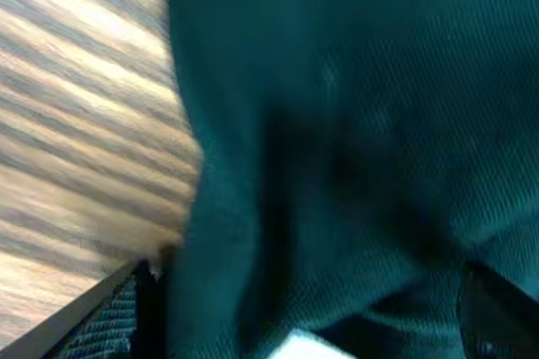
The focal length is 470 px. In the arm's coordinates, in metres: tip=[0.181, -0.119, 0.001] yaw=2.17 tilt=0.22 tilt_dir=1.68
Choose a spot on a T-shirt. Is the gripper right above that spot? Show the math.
T-shirt: at (472, 25)
Spot straight below the gripper: (298, 246)
Gap right in the picture ≈ 0.033 m
Gap up in the picture ≈ 0.048 m
Picture right, in the arm's axes = (cos(yaw), sin(yaw)) = (cos(2.17), sin(2.17)) = (-0.564, 0.826)
Picture up, in the arm's axes = (-sin(yaw), cos(yaw)) = (-0.826, -0.564)
Move = gap right × picture right + gap up × picture up = 0.033 × (-0.564, 0.826) + 0.048 × (-0.826, -0.564) = (-0.058, 0.000) m
Goal = tip + move = (0.181, -0.119) + (-0.058, 0.000) = (0.123, -0.119) m
Distance to move = √((-0.058)² + 0.000²) = 0.058 m
Lined up (within 0.02 m)? 0.058 ≥ 0.02, so no
